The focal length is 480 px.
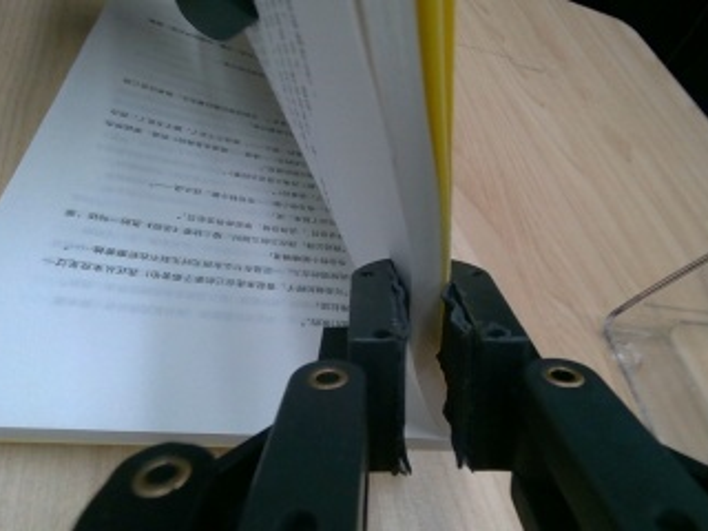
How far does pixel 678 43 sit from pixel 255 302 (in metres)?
1.54

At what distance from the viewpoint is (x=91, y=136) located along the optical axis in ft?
0.61

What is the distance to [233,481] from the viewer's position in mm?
61

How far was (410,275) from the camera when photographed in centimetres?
9.5

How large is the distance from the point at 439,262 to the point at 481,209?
0.17m

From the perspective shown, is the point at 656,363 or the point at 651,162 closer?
the point at 656,363

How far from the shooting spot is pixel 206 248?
0.18m

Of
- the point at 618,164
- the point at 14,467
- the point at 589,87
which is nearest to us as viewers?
the point at 14,467

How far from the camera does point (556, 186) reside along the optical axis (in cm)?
28.8

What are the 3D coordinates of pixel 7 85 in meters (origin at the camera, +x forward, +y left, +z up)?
(0.189, 0.132, 0.069)

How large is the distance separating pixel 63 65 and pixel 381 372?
0.21 metres

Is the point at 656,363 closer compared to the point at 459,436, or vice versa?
the point at 459,436

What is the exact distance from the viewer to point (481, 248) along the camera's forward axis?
9.11 inches

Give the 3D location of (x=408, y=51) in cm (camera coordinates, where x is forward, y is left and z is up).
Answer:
(7.4, -0.8, 3.3)

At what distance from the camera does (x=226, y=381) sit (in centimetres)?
14.8

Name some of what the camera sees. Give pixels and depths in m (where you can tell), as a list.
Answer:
- yellow sheet (439, 89): 0.077 m
- printed page (131, 222): 0.172 m
- white pages (352, 133)

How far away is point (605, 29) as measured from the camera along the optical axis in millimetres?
493

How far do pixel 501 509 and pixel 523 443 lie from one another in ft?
0.35
